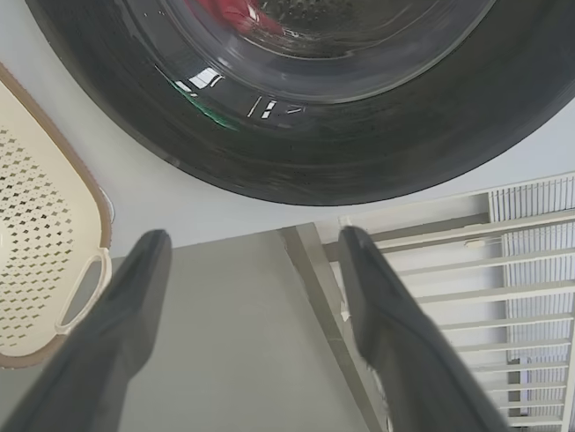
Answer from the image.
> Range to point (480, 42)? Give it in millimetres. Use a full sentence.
The depth of point (480, 42) is 330 millimetres.
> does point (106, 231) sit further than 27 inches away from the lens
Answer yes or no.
no
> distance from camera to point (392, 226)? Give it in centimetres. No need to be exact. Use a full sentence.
Point (392, 226) is at a depth of 160 centimetres.
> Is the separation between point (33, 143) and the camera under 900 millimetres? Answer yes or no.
yes
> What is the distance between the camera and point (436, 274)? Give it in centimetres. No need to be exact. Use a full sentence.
Point (436, 274) lies at roughly 164 centimetres from the camera.
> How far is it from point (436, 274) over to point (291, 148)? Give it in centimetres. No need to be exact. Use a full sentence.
From point (436, 274) to point (291, 148) it is 139 centimetres.
